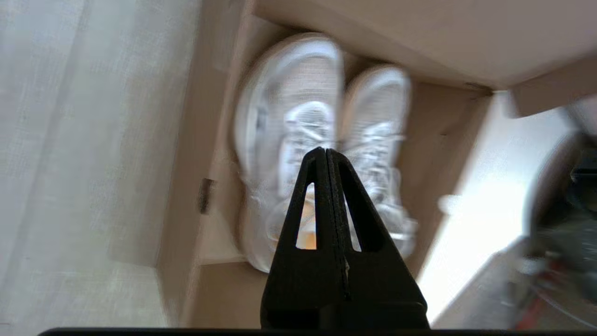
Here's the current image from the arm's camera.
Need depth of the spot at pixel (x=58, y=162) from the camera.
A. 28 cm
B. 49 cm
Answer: A. 28 cm
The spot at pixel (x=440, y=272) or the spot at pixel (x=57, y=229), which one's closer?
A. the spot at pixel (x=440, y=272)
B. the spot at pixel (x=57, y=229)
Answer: B. the spot at pixel (x=57, y=229)
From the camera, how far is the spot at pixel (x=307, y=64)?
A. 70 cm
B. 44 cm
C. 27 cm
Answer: C. 27 cm
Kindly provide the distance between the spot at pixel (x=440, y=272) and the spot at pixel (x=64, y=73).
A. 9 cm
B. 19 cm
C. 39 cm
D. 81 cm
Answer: D. 81 cm
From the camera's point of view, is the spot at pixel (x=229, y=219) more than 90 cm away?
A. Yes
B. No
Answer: B. No
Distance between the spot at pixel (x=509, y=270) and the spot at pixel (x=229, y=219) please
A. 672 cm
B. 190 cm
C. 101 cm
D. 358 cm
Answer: C. 101 cm
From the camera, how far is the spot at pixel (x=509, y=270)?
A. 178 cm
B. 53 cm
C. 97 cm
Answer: C. 97 cm
